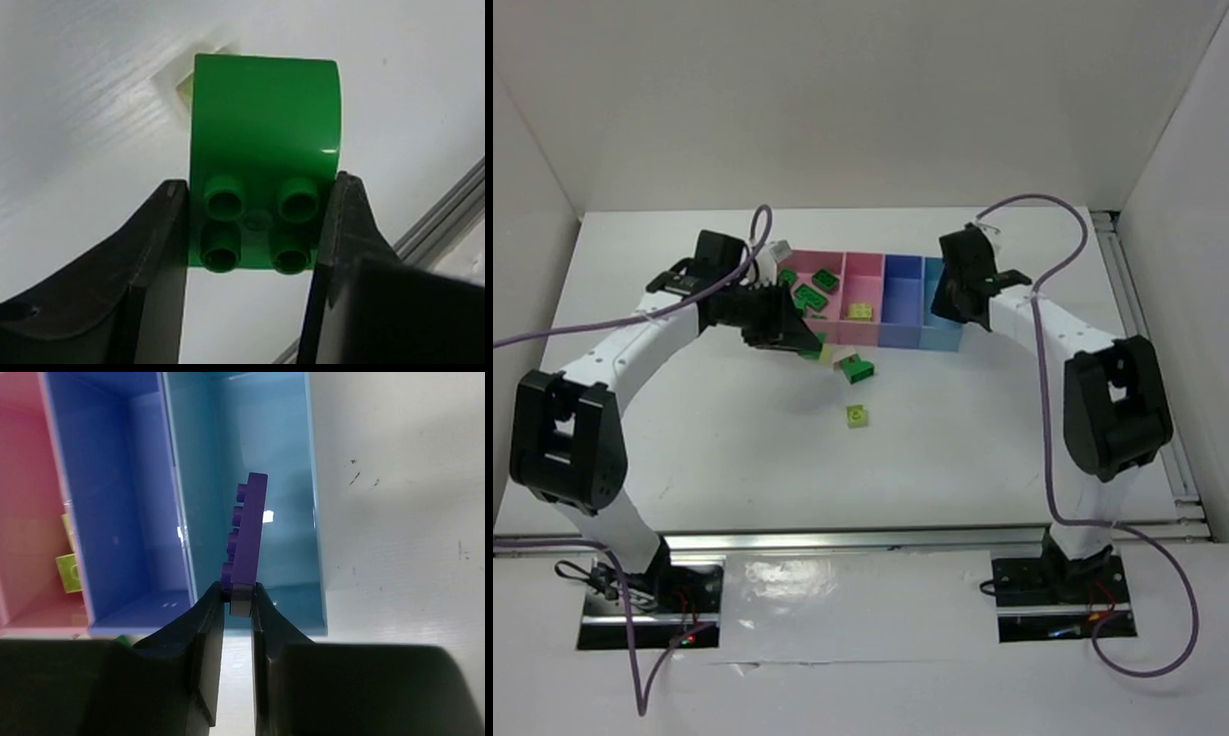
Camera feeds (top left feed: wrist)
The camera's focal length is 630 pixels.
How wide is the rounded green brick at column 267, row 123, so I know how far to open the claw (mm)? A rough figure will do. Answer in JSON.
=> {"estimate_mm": 31}
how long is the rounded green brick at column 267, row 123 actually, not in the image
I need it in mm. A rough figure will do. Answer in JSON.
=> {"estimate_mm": 48}
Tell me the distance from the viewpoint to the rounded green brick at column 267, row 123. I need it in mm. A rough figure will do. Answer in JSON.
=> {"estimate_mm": 133}
